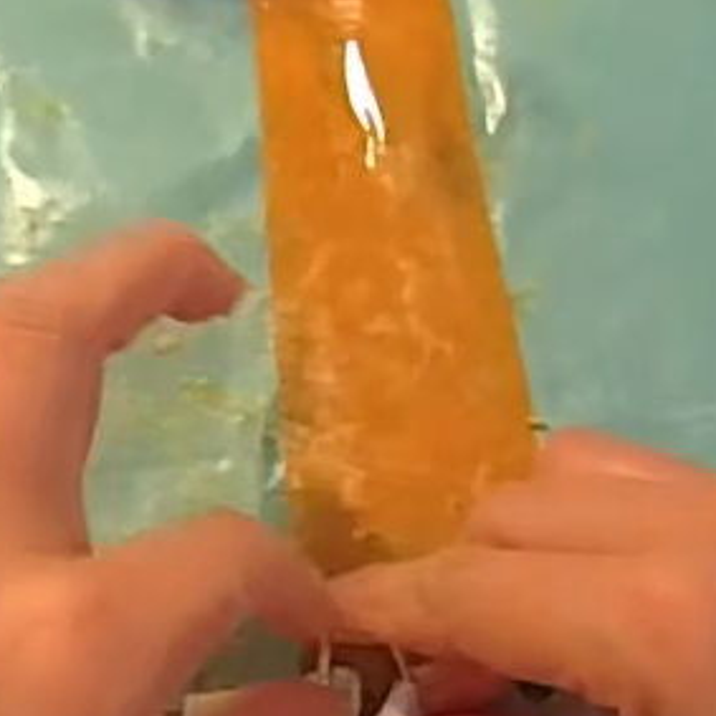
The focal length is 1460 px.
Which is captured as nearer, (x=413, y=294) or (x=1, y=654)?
(x=1, y=654)

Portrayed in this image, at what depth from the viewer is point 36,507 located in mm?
213

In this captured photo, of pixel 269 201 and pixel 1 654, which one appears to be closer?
pixel 1 654

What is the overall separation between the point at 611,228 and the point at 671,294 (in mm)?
19

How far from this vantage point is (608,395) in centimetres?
30.7

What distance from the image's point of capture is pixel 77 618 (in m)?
0.200

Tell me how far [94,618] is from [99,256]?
55 millimetres

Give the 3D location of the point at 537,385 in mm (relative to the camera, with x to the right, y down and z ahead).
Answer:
(38, 6, 308)

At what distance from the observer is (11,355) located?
215mm

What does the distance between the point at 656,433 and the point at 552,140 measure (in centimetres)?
6.8

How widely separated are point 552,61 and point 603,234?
0.134 ft

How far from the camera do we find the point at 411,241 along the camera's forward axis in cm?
31.2

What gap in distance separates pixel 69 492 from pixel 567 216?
14.1cm

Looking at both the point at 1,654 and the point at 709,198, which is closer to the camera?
the point at 1,654

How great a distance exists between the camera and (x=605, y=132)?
0.319 m

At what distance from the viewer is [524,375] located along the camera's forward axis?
12.09 inches

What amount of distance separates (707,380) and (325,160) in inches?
3.69

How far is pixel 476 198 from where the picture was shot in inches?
12.46

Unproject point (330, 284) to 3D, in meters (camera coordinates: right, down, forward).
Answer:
(-0.006, -0.016, 0.310)

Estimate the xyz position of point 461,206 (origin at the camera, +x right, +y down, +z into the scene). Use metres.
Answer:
(0.022, -0.033, 0.316)

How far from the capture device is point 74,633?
0.199 m
